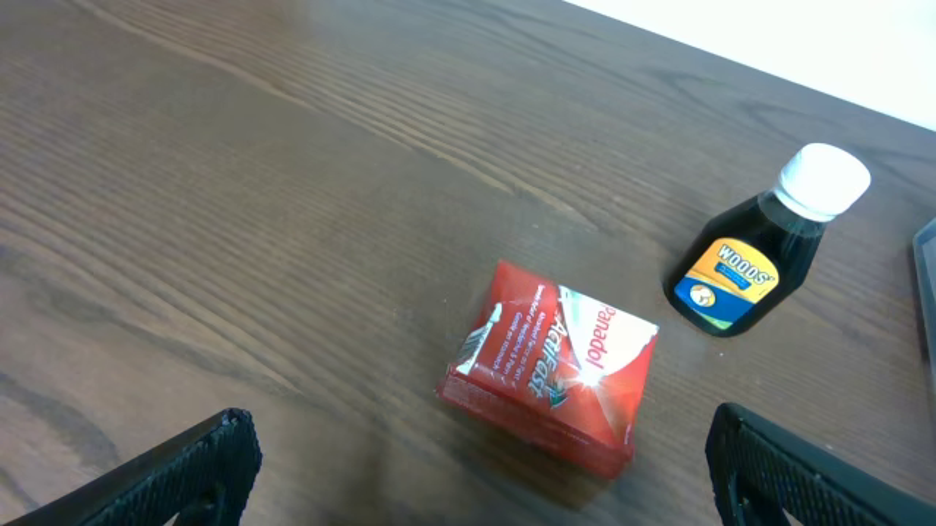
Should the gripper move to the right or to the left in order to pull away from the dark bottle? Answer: Left.
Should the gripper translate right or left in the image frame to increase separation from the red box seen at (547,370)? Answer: Left.
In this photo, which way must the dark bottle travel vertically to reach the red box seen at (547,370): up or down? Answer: Down.
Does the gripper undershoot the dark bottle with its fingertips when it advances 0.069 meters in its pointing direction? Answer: Yep.
